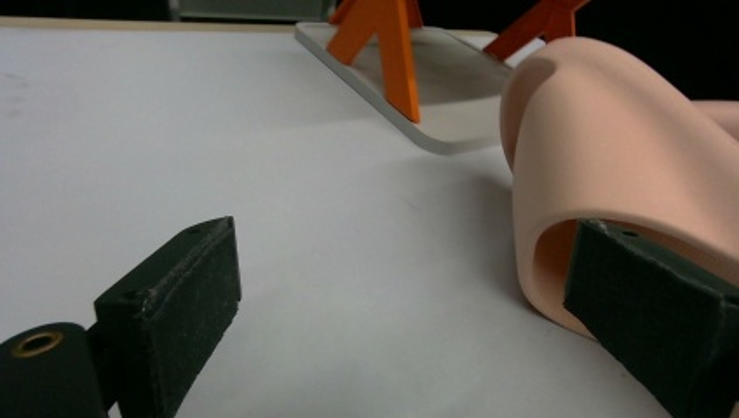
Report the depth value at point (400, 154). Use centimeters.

Looks like 27.5 centimeters.

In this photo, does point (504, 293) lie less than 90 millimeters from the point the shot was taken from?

No

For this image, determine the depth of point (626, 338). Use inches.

Somewhere near 3.1 inches.

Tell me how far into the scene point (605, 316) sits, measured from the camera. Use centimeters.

Roughly 8.4 centimeters from the viewpoint.

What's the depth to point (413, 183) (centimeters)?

That's 25.0 centimeters.

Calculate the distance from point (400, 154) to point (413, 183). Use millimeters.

It's about 34 millimeters.

